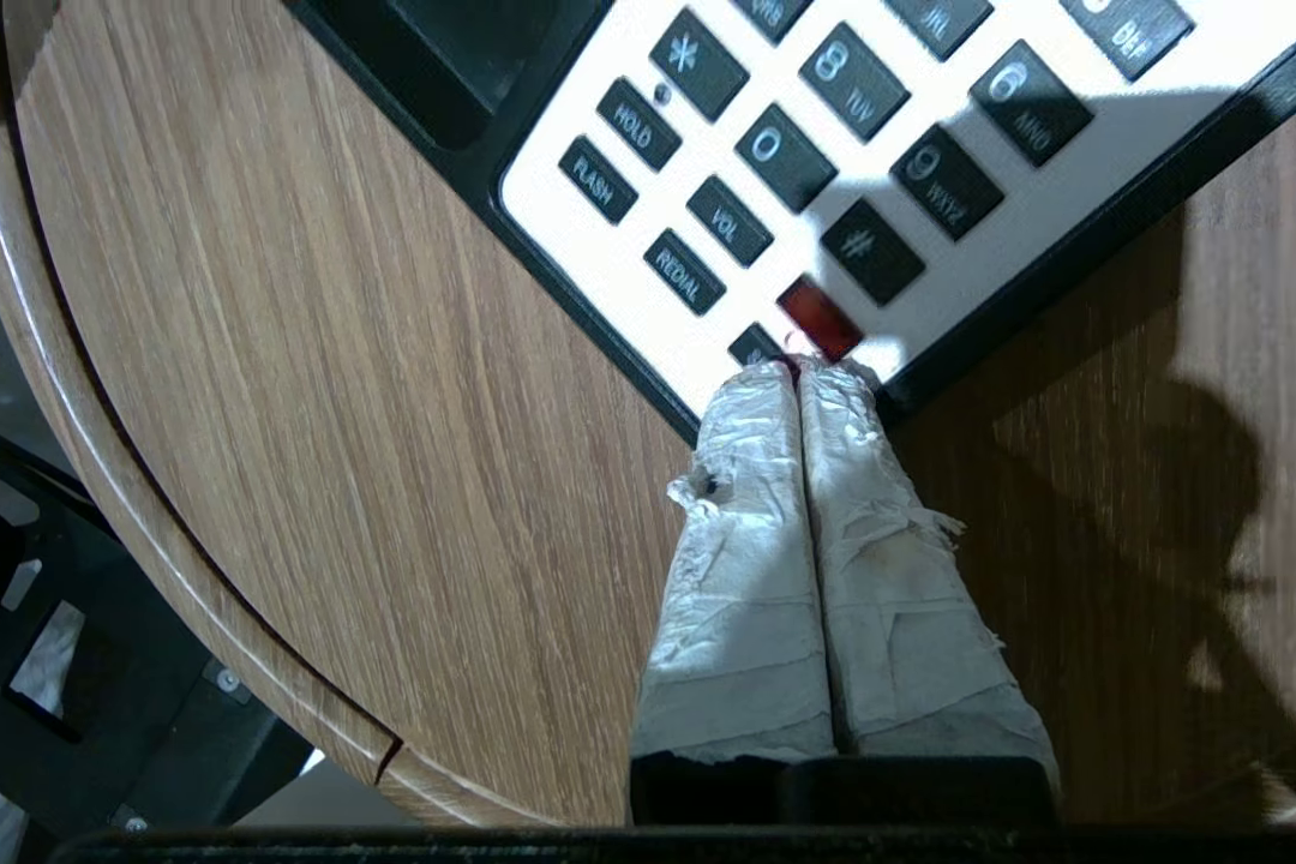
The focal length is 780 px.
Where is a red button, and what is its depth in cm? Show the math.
Location: (819, 315)
Edge pixels: (788, 287), (850, 352)
Size in pixels = √((850 - 788)² + (352 - 287)²) = 90 px
Real size ≈ 1.5 cm
Distance = focal length · real size / size in pixels = 780 · 1.5 / 90 = 13.0 cm
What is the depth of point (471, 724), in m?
0.222
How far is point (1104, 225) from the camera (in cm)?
10.8
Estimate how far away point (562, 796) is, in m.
0.220
